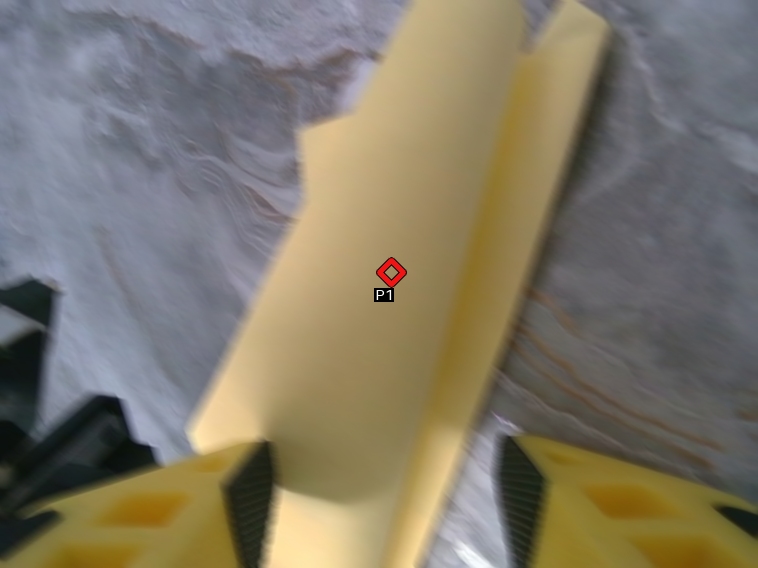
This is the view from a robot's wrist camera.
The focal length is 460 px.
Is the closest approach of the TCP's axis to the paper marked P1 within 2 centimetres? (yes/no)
no
